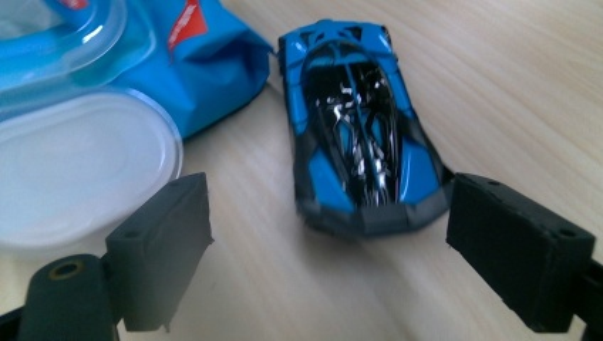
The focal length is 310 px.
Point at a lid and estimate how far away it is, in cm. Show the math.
Pixel: (91, 149)
Opposite edges: (62, 103), (101, 228)
Size in pixels = √((101 − 62)² + (228 − 103)²) = 131 px
Physical size ≈ 5.9 cm
Distance = focal length × physical size / size in pixels = 310 × 5.9 / 131 = 14.0 cm
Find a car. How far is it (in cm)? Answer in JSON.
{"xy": [373, 178], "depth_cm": 13.5}
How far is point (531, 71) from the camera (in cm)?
19.1
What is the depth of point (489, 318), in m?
0.13
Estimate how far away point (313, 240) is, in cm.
14.8
